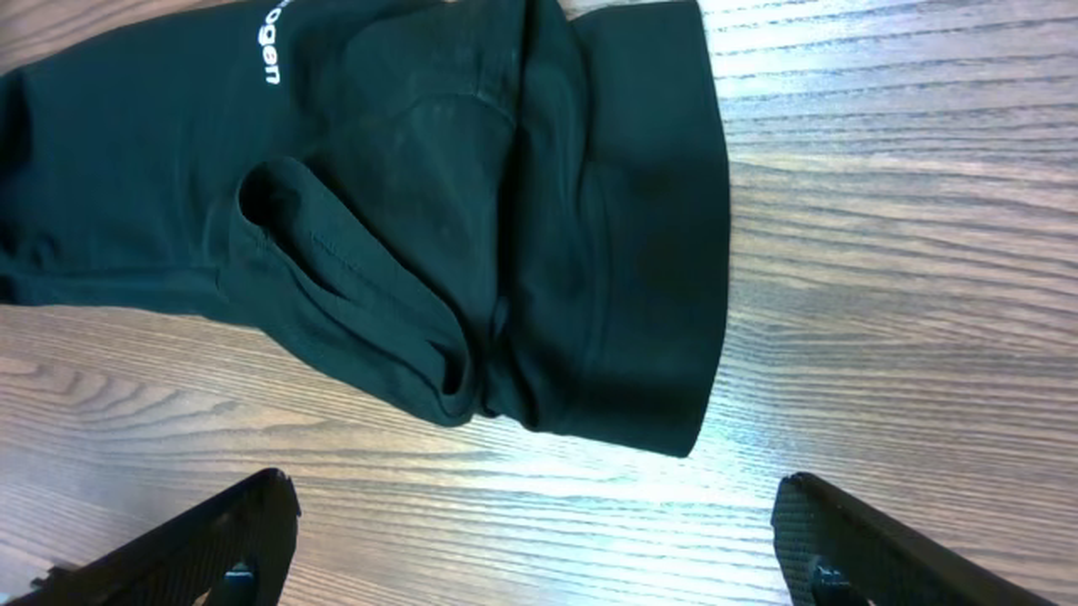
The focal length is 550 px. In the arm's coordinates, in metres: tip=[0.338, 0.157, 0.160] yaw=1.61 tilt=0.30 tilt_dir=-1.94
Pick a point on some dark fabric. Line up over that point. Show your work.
Dark fabric: pixel (522, 243)
Where the gripper would land: (637, 272)
Offset right in the image ≈ -0.050 m
Offset up in the image ≈ 0.012 m
Image right, in the arm's axes = (cos(yaw), sin(yaw)) = (cos(1.61), sin(1.61)) = (-0.039, 0.999)
Image up, in the arm's axes = (-sin(yaw), cos(yaw)) = (-0.999, -0.039)
Move = offset right × image right + offset up × image up = -0.050 × (-0.039, 0.999) + 0.012 × (-0.999, -0.039) = (-0.010, -0.050) m
New position = tip + move = (0.338, 0.157) + (-0.010, -0.050) = (0.328, 0.107) m
Distance to move = √((-0.010)² + (-0.050)²) = 0.051 m
Already lined up (within 0.02 m)? 0.051 ≥ 0.02, so no
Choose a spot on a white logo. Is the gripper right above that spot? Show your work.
White logo: pixel (266, 32)
Where the gripper would land: (637, 272)
Offset right in the image ≈ -0.169 m
Offset up in the image ≈ 0.103 m
Image right, in the arm's axes = (cos(yaw), sin(yaw)) = (cos(1.61), sin(1.61)) = (-0.039, 0.999)
Image up, in the arm's axes = (-sin(yaw), cos(yaw)) = (-0.999, -0.039)
Move = offset right × image right + offset up × image up = -0.169 × (-0.039, 0.999) + 0.103 × (-0.999, -0.039) = (-0.096, -0.173) m
New position = tip + move = (0.338, 0.157) + (-0.096, -0.173) = (0.242, -0.016) m
Distance to move = √((-0.096)² + (-0.173)²) = 0.198 m
Lined up (within 0.02 m)? 0.198 ≥ 0.02, so no
